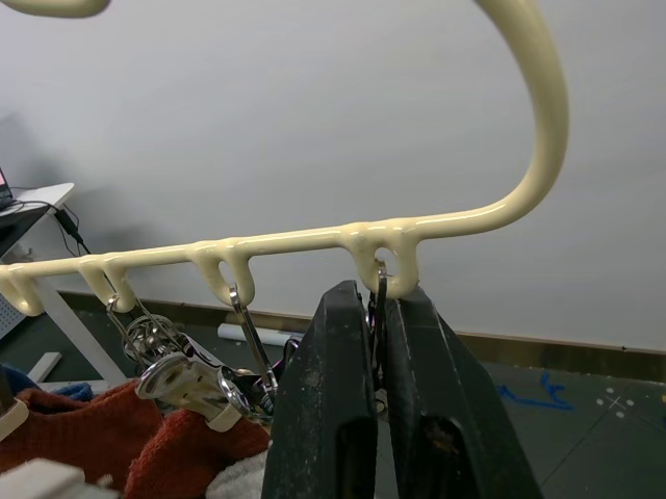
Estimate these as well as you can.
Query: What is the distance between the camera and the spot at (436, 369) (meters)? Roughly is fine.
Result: 0.07
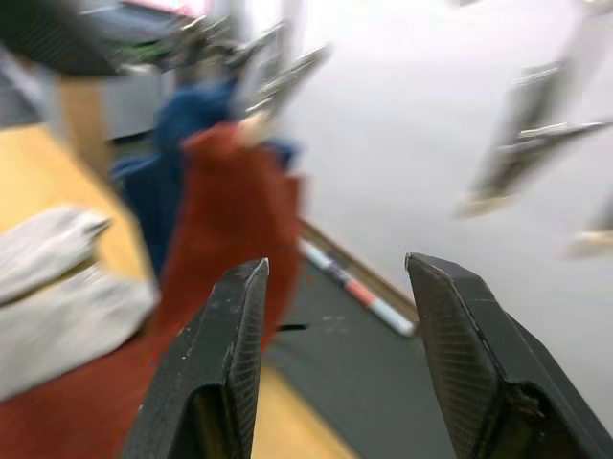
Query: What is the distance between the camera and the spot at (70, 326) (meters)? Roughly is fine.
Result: 0.27
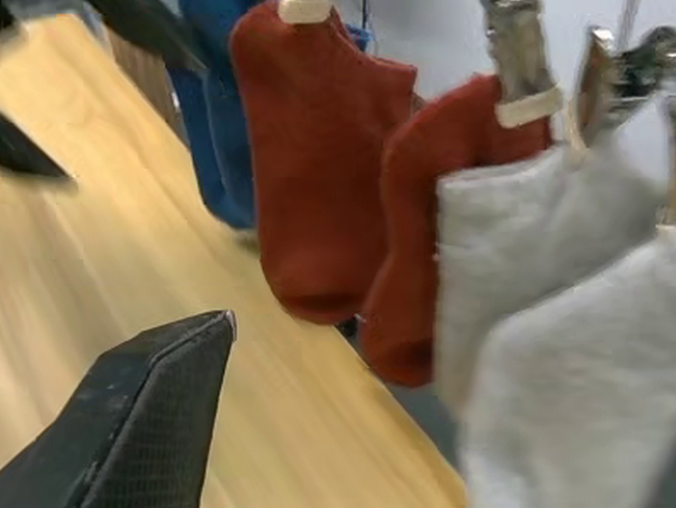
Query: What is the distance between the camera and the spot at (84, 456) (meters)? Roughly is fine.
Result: 0.07
